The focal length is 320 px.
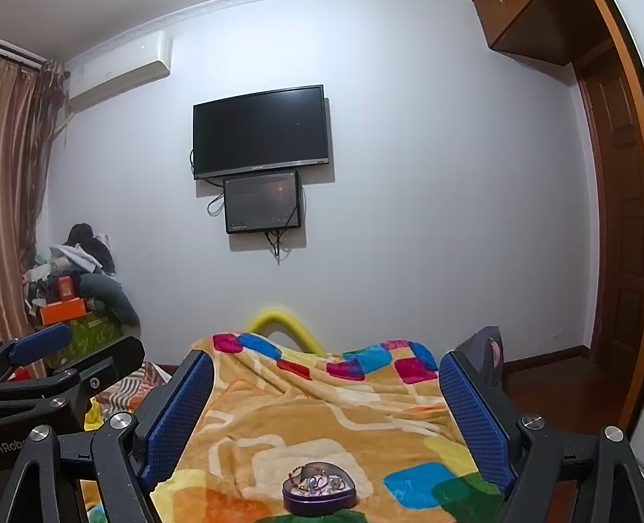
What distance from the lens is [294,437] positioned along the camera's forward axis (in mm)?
521

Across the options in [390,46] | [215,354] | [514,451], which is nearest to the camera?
[514,451]

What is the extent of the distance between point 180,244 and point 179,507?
159.3 cm

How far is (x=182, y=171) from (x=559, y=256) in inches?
91.83

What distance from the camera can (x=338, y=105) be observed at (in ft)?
5.176

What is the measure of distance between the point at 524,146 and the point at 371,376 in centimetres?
161.6

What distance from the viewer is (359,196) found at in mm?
1625

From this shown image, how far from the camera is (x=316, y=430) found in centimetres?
53.4

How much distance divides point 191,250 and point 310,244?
67.6 centimetres

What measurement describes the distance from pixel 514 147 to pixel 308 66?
1.272 meters

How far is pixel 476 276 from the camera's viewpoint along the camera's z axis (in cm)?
163.8

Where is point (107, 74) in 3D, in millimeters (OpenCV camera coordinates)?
(-1414, -1250, 1476)

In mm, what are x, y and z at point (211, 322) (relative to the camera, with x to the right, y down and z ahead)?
(-636, 345, 1734)

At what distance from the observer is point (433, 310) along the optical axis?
1.669 m

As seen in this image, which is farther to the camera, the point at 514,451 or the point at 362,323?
the point at 362,323

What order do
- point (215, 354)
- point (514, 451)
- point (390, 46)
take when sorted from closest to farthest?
point (514, 451) < point (215, 354) < point (390, 46)

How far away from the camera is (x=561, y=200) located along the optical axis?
155.8 cm

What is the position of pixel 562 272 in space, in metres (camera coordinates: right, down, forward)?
(1.526, 0.057, 1.607)

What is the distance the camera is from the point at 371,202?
162.6cm

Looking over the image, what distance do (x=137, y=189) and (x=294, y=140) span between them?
100.7 centimetres

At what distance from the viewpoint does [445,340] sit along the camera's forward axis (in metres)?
1.685

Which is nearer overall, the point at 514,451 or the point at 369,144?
the point at 514,451
